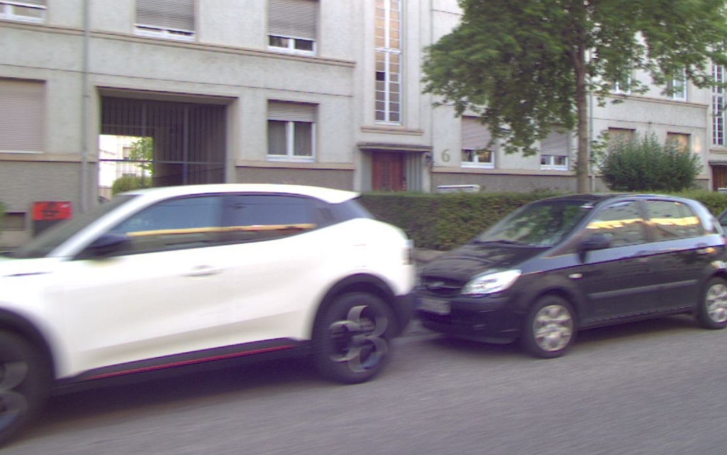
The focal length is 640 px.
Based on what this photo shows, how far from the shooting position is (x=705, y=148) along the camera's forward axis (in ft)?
91.7

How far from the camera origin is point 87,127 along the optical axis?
15.8 meters

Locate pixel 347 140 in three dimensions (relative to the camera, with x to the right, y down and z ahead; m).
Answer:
(-0.49, -2.54, 19.23)

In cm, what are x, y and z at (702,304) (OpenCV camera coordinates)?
(363, 79, 687)

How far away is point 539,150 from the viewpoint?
2600cm

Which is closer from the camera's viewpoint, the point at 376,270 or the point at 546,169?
the point at 376,270

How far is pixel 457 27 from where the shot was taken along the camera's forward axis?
1025 cm

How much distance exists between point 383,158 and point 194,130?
20.4ft

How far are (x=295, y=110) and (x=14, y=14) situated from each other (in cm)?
738

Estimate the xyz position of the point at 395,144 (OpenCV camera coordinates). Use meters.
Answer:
(1.00, -2.49, 19.74)

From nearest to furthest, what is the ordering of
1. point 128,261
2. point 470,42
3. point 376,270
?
point 128,261, point 376,270, point 470,42

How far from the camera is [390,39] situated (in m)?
20.6

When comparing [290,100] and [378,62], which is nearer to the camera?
[290,100]

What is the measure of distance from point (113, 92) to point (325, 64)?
5915mm

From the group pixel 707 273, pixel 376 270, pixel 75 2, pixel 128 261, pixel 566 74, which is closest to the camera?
pixel 128 261

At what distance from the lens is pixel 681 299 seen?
22.3ft

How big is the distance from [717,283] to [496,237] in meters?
2.84

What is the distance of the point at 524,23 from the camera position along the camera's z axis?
10381 mm

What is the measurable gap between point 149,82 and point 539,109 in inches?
386

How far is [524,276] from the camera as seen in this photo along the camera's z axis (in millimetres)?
5793

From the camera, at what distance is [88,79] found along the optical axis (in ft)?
51.7

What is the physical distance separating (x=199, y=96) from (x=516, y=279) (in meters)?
13.6

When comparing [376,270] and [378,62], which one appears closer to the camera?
[376,270]
